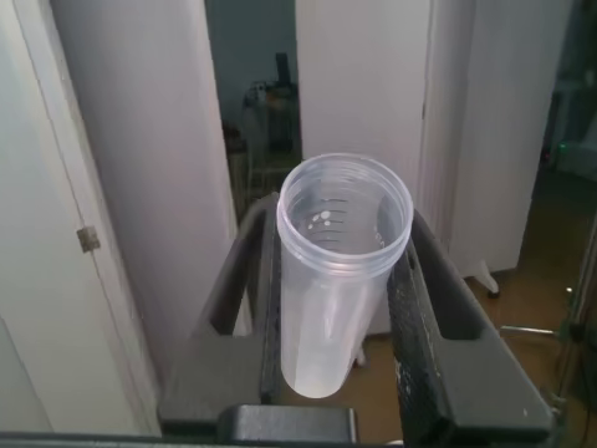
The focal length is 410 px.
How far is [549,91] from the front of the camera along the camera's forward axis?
1594 mm

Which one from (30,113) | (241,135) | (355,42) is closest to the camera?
(30,113)

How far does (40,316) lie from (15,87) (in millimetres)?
515

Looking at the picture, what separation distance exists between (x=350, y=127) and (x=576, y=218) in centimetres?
199.2

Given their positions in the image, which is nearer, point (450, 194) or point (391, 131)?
point (391, 131)

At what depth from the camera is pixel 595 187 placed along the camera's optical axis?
111.36 inches

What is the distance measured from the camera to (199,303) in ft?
3.394

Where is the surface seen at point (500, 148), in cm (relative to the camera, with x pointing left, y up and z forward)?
(-84.6, 31.4, 168.5)

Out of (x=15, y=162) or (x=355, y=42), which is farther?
(x=355, y=42)

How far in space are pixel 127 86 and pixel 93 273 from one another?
1.264ft

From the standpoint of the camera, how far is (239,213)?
263.9 centimetres

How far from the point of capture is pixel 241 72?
10.731 feet

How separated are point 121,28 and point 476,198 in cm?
153.4

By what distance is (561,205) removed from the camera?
2.604 metres

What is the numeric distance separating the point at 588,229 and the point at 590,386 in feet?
4.656

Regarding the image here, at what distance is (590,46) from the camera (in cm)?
271.1

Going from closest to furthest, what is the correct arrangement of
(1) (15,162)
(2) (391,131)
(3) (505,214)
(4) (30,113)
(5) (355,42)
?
(4) (30,113), (1) (15,162), (5) (355,42), (2) (391,131), (3) (505,214)

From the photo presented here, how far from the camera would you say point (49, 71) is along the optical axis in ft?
1.962

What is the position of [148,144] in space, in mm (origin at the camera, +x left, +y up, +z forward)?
(325, 171, 876)

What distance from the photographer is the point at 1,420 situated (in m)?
1.037

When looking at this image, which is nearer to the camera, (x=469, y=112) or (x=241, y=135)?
(x=469, y=112)

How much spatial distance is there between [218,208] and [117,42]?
38.2cm

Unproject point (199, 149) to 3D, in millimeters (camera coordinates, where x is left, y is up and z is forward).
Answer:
(205, 153, 840)
